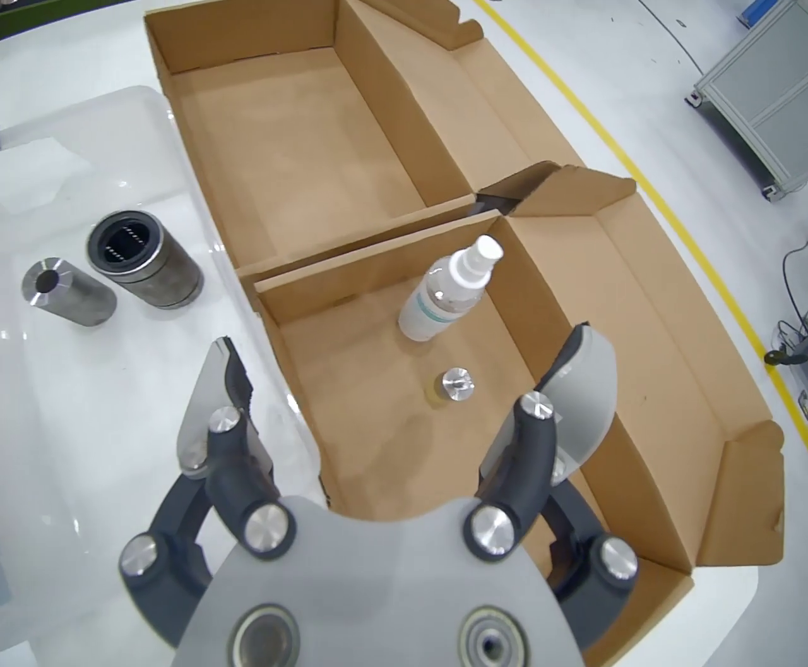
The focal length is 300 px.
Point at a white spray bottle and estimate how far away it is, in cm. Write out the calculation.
Pixel: (447, 297)
Opposite edges: (430, 267), (471, 308)
Apparent span = √((471 − 430)² + (308 − 267)²) = 58 px
Actual span ≈ 3.8 cm
Distance = focal length × actual span ÷ apparent span = 300 × 3.8 ÷ 58 = 19.7 cm
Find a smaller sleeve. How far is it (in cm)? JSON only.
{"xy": [65, 292], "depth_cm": 19.9}
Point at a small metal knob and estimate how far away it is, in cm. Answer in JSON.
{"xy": [457, 384], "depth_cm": 22.7}
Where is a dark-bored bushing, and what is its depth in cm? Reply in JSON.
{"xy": [144, 256], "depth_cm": 19.6}
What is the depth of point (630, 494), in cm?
23.1
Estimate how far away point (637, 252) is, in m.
0.36
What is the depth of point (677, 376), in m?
0.31
